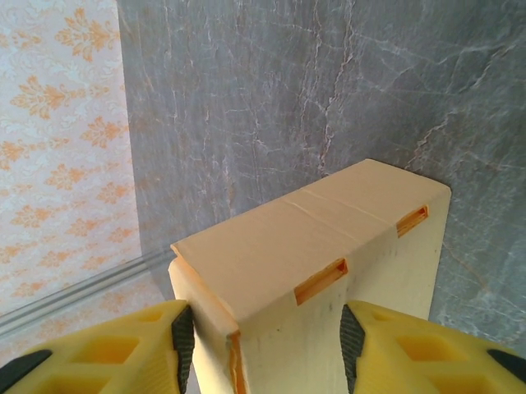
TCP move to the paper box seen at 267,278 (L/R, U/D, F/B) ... left: 0.0 cm, up: 1.4 cm, back: 0.0 cm
